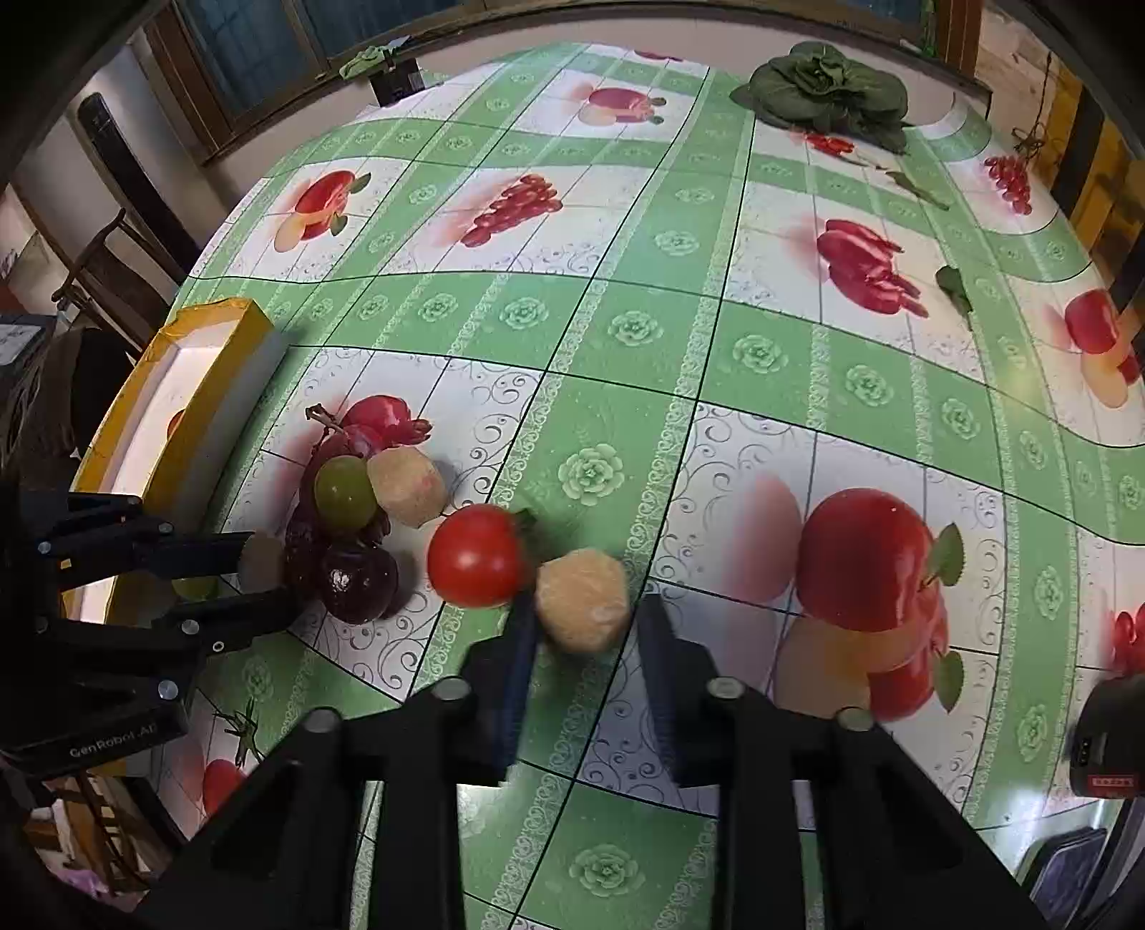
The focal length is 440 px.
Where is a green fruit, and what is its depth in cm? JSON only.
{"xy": [343, 495], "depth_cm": 14.0}
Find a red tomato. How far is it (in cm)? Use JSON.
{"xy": [474, 556], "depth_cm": 11.5}
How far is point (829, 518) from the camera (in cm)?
13.2
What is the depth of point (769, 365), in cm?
15.9
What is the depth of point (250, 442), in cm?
18.9
